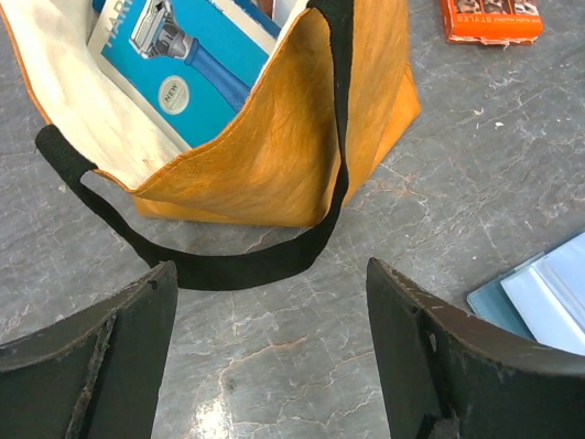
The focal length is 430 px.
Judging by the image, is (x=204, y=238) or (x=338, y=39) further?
(x=204, y=238)

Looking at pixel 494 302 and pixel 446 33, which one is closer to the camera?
pixel 494 302

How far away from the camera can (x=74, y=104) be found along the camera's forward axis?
212mm

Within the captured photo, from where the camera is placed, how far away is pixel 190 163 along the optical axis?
0.587 ft

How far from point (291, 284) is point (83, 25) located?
268mm

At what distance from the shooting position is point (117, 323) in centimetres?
9.4

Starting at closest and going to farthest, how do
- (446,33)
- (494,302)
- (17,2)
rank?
(17,2)
(494,302)
(446,33)

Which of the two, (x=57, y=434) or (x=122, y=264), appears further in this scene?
(x=122, y=264)

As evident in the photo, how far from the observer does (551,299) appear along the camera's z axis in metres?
0.373

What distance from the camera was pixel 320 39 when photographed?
0.210 m

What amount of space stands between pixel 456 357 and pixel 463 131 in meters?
0.421

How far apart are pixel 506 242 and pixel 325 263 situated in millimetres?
170

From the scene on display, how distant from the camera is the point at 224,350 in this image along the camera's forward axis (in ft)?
1.189

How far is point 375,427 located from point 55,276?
306 millimetres

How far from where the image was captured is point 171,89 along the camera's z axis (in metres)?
0.323

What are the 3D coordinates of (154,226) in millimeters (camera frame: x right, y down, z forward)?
(-130, 7, 404)

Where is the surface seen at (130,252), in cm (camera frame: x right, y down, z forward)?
(-15.1, 3.0, 39.5)

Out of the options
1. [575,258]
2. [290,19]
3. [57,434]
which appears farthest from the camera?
[575,258]

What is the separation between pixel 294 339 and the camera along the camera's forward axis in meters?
0.368

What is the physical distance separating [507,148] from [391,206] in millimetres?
141

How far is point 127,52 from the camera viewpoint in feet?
1.089

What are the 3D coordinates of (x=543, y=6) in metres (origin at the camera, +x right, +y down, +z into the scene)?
(0.304, -0.258, 0.528)

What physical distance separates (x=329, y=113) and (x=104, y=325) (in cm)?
20.0
